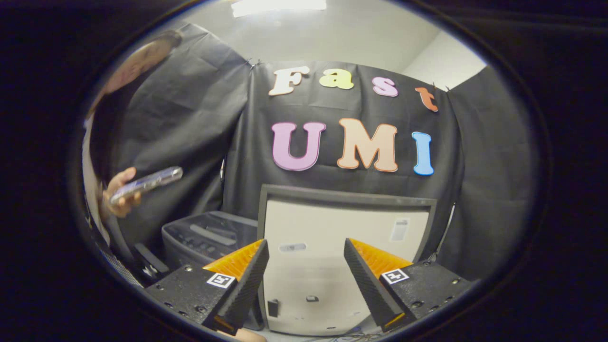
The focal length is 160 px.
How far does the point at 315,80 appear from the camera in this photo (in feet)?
1.239

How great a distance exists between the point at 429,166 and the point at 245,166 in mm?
547

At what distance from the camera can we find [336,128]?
39.1cm

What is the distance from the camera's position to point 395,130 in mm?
377

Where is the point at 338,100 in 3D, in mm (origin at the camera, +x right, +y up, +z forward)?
(85, 245, 382)

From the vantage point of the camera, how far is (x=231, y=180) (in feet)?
1.328

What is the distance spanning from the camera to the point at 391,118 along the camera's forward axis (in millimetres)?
375

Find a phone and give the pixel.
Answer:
[147, 184]

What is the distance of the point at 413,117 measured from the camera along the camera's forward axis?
14.73 inches

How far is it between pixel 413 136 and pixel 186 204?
72.7cm

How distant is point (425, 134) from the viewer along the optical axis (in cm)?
37.3

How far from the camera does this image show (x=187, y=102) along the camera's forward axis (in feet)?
0.989

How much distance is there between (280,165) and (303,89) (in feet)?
0.869

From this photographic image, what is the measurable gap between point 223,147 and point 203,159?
77mm

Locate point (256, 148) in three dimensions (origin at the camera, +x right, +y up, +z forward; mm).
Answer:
(-144, 93, 414)
